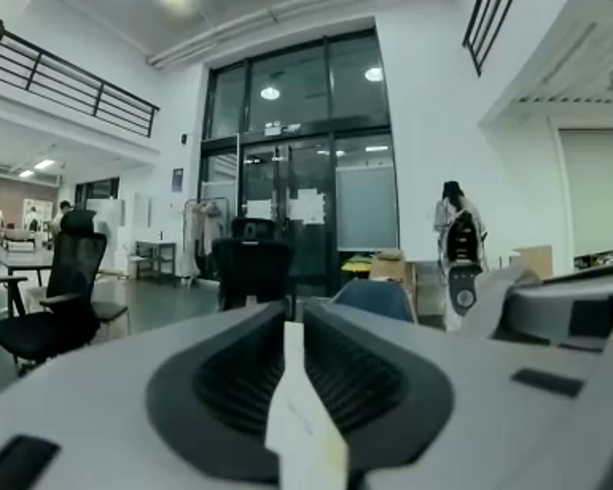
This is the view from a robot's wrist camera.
Prompt: Depth to the spot at (226, 226), please.
[A] 3.8 metres
[B] 11.3 metres
[C] 6.5 metres
[D] 2.2 metres
Response: [A] 3.8 metres

Prompt: Could you figure out which of the spot at (147, 132) and the spot at (244, 11) is farther away?
[A] the spot at (147, 132)
[B] the spot at (244, 11)
Response: [A] the spot at (147, 132)

Prompt: Of the two, the spot at (88, 279) and the spot at (195, 5), which one is farther back?
[A] the spot at (195, 5)
[B] the spot at (88, 279)
Response: [A] the spot at (195, 5)

Prompt: How far away from the viewer does the spot at (435, 5) sit?
[A] 1.4 metres
[B] 2.3 metres
[C] 3.9 metres
[D] 0.8 metres
Response: [B] 2.3 metres

Prompt: How far is the spot at (121, 104) from where the picture was taken?
[A] 1.6 metres
[B] 3.2 metres
[C] 6.7 metres
Response: [B] 3.2 metres

Prompt: I need the actual distance from the spot at (226, 226) to the spot at (435, 5), not the on-screen one.
[A] 5.0 metres
[B] 1.1 metres
[C] 2.3 metres
Response: [A] 5.0 metres

